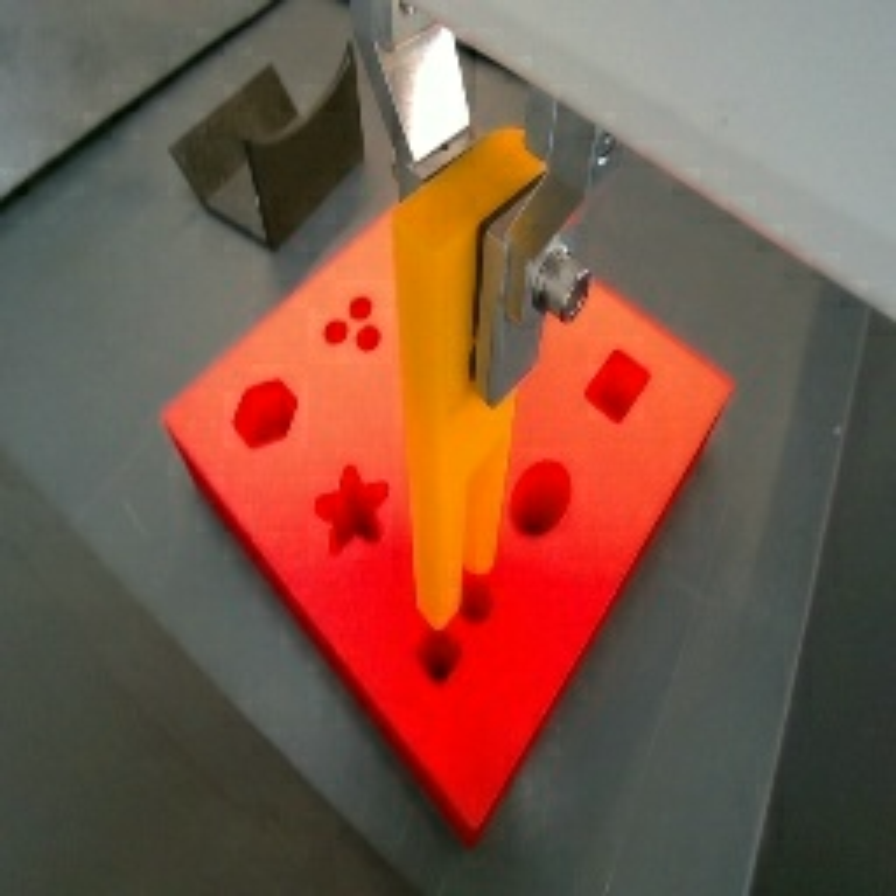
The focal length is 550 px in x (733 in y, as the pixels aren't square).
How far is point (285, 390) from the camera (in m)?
0.312
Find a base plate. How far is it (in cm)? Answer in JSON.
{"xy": [295, 435], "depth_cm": 29.4}
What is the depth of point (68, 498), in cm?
33.7
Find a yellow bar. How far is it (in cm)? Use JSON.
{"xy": [456, 446], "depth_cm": 15.7}
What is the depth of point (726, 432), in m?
0.352
